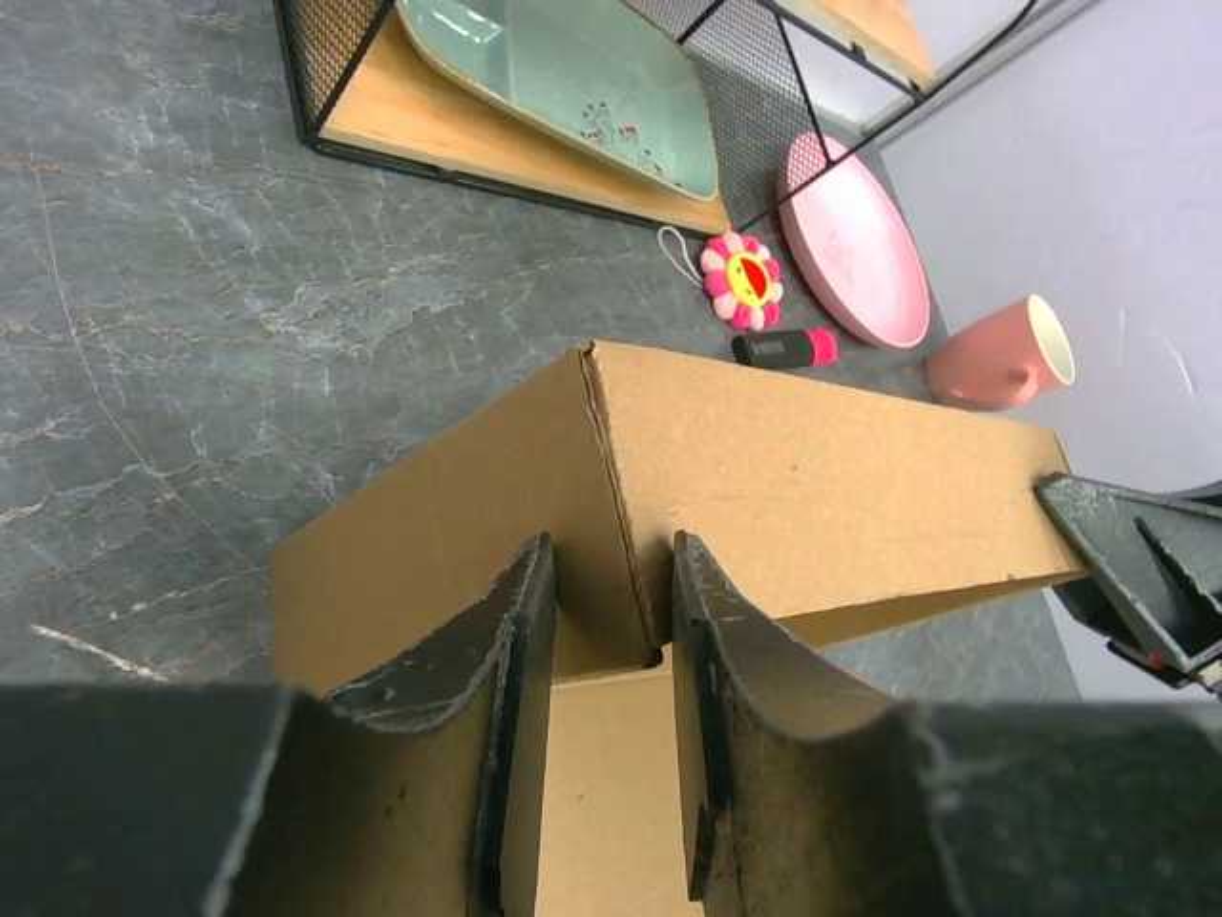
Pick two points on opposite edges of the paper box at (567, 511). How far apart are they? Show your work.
Physical size ≈ 30.5 cm
Opposite edges: (278, 550), (1058, 447)
Apparent size = √((1058 - 278)² + (550 - 447)²) = 787 px
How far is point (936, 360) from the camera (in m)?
0.678
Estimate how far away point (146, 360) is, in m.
0.258
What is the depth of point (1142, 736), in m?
0.033
